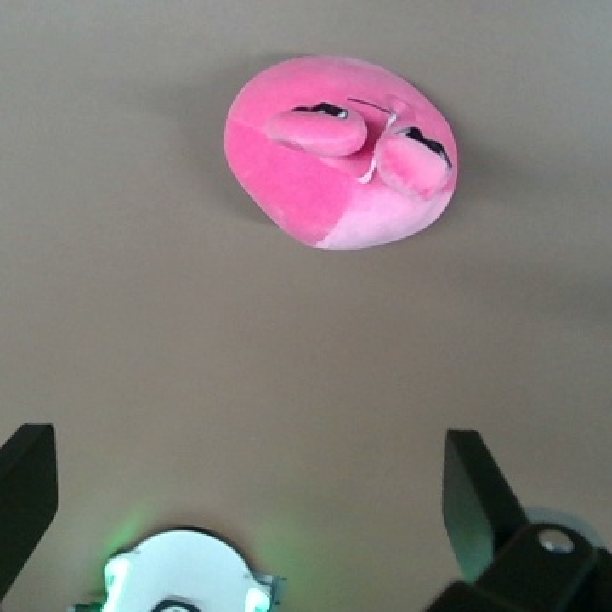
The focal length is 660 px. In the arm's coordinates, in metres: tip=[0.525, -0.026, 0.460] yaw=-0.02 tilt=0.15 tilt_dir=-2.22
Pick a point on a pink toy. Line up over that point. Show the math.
Pink toy: pixel (339, 147)
Spot straight below the gripper: (315, 219)
Offset right in the image ≈ 0.018 m
Offset up in the image ≈ 0.056 m
Image right, in the arm's axes = (cos(yaw), sin(yaw)) = (cos(-0.02), sin(-0.02)) = (1.000, -0.020)
Image up, in the arm's axes = (-sin(yaw), cos(yaw)) = (0.020, 1.000)
Move = offset right * image right + offset up * image up = 0.018 * (1.000, -0.020) + 0.056 * (0.020, 1.000) = (0.019, 0.056) m
New position = tip + move = (0.525, -0.026) + (0.019, 0.056) = (0.544, 0.030) m
Length of the move = sqrt(0.019^2 + 0.056^2) = 0.059 m
Lined up already (within 0.02 m)? 0.059 >= 0.02, so no
